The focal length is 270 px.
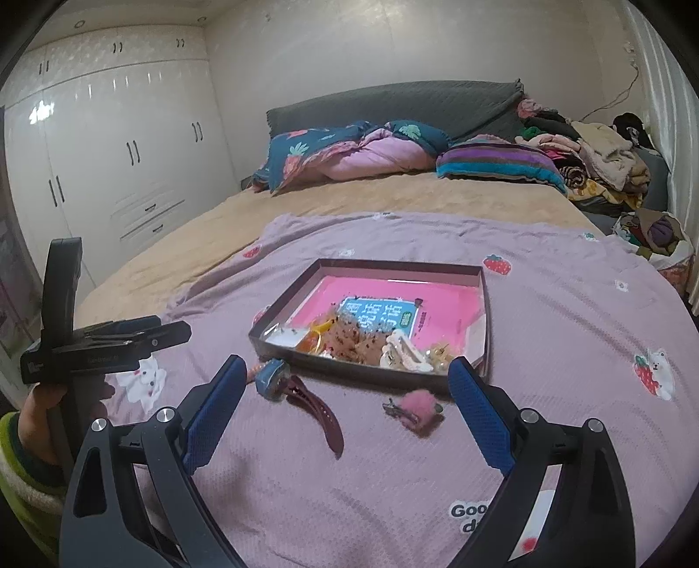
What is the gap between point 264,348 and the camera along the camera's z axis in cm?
34.3

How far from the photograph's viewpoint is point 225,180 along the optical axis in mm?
2588

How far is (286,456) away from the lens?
23.0 cm

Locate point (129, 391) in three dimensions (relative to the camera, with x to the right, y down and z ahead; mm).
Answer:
(-370, 179, 318)

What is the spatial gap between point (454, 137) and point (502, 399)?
2055 millimetres

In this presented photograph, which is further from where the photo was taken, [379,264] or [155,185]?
[155,185]

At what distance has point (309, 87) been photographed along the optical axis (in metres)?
1.913

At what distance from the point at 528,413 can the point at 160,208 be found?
2.632 metres

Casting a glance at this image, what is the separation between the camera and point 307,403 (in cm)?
26.5

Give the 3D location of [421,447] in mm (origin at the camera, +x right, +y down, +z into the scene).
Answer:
(72, 155, 218)

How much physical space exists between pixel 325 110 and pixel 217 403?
7.726ft

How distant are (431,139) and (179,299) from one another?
127.7cm

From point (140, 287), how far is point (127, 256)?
1.499m

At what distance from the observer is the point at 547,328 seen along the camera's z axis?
29.5 centimetres

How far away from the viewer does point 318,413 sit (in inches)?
10.04

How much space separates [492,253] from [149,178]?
2.525 metres

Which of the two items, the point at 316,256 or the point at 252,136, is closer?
the point at 316,256

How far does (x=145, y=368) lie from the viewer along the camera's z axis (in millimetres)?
362

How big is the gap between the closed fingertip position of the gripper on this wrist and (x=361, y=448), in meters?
0.158

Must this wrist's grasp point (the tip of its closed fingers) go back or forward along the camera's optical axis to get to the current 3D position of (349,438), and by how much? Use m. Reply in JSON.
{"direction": "forward", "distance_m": 0.112}

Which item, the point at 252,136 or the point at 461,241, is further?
the point at 252,136

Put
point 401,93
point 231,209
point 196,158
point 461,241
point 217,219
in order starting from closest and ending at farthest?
1. point 461,241
2. point 217,219
3. point 231,209
4. point 401,93
5. point 196,158

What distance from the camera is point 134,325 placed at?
0.225m

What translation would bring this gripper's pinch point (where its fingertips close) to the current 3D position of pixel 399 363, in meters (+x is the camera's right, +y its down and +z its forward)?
(0.056, 0.047, 0.151)

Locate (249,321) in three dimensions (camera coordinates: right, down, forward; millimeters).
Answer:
(-167, 59, 435)

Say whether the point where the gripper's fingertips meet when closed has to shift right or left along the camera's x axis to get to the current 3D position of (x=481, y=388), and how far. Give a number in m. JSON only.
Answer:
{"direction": "right", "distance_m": 0.049}

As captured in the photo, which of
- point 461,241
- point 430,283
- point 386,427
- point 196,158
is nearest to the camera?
point 386,427
